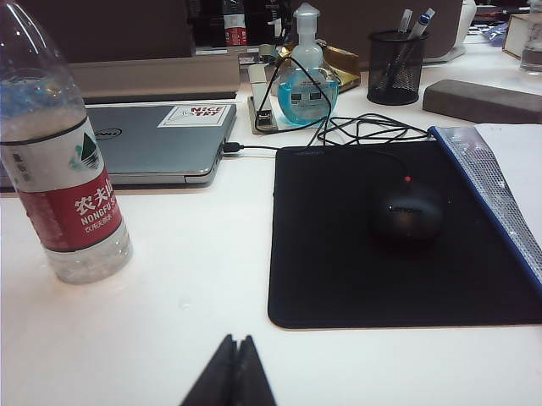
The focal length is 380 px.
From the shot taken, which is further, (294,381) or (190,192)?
(190,192)

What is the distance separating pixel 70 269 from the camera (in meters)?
0.304

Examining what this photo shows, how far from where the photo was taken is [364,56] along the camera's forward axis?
2.508 ft

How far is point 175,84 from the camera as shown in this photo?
762 millimetres

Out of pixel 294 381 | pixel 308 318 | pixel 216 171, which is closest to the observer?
pixel 294 381

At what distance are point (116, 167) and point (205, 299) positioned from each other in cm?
22.5

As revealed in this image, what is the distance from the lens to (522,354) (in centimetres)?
23.6

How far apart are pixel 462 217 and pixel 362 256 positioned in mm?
109

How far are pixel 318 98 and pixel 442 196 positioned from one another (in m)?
0.239

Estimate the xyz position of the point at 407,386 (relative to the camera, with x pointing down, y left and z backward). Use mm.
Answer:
(107, -76, -224)

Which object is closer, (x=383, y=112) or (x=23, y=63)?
(x=23, y=63)

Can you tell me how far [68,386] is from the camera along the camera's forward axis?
237 millimetres

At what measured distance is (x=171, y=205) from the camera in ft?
1.329

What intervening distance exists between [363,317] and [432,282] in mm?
63

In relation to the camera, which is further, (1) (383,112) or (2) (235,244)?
(1) (383,112)

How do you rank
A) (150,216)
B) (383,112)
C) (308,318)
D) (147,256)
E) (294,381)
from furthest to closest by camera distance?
(383,112) → (150,216) → (147,256) → (308,318) → (294,381)

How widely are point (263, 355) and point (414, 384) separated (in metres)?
0.091

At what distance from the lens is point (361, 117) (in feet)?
1.889

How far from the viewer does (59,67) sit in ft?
0.817

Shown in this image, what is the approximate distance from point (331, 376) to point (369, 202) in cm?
19.0

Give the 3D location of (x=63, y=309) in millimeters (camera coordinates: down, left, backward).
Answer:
(81, 159, -291)

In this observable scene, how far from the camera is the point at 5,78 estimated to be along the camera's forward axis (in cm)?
22.9

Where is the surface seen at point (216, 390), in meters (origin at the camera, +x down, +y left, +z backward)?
(0.035, 0.011, -0.072)
